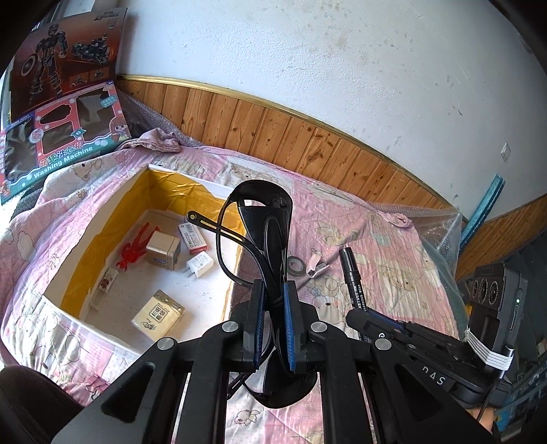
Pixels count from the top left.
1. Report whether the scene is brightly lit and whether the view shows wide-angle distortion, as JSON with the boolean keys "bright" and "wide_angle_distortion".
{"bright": true, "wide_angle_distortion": true}
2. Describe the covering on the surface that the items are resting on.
The items are on a pinkish cloth with a printed pattern.
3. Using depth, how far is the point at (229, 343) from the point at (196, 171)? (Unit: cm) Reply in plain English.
About 59.2 cm apart.
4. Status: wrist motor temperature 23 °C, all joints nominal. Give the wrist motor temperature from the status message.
The wrist motor temperature is 23 °C.
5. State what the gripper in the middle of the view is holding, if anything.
The gripper doesn't appear to be holding anything.
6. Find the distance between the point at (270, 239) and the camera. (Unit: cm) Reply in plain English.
Looks like 12.2 cm.
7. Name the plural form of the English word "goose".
The plural of "goose" is "geese".
